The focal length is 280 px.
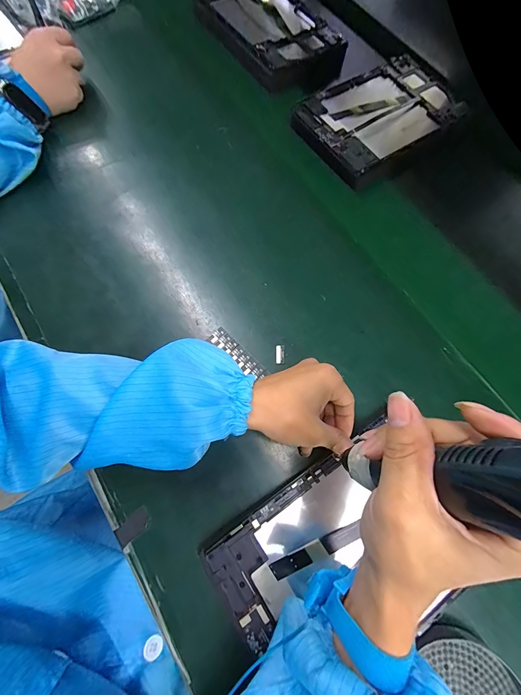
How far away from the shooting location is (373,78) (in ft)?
1.445

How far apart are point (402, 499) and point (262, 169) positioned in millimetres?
420

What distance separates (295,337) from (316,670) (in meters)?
0.249

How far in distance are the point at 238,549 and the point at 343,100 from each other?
1.917ft

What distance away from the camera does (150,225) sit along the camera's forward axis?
0.355 meters

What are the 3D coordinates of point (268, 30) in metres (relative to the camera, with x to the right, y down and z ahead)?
(0.014, -0.516, 0.462)

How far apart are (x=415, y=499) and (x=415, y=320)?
25.6cm

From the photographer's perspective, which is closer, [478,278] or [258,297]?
[258,297]

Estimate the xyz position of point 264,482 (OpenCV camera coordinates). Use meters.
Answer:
(0.004, 0.131, 0.277)

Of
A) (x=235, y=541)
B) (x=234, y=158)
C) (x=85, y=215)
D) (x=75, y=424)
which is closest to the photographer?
(x=75, y=424)

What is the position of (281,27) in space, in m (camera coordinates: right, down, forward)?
(0.035, -0.529, 0.469)

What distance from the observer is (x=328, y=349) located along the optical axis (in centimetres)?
31.8

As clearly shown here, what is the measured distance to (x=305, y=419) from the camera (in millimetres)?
233

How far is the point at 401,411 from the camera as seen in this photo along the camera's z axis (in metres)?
0.149

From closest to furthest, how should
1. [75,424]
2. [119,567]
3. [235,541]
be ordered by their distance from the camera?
1. [75,424]
2. [235,541]
3. [119,567]

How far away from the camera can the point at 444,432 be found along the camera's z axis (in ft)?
0.501

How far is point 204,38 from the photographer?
0.487 meters

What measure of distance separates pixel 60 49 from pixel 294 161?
0.333 m

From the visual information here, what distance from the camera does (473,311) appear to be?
1.184ft

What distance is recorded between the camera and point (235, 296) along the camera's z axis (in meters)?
0.332

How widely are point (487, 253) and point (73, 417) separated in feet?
4.247

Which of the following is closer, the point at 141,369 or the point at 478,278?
the point at 141,369

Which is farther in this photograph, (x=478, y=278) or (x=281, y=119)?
(x=281, y=119)
